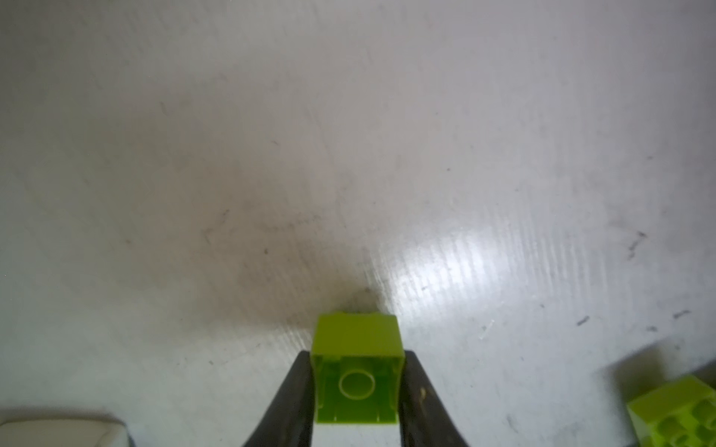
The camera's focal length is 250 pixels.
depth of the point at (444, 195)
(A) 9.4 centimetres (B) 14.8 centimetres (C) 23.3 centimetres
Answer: A
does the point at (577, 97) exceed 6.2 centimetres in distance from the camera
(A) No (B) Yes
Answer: B
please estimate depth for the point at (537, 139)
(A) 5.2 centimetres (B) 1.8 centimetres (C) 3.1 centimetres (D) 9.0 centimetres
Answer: D
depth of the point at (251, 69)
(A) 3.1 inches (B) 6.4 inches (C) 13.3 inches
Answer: A
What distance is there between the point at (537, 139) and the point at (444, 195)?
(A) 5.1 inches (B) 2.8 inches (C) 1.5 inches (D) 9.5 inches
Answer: C
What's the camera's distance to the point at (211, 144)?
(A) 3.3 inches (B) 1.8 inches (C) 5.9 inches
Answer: A
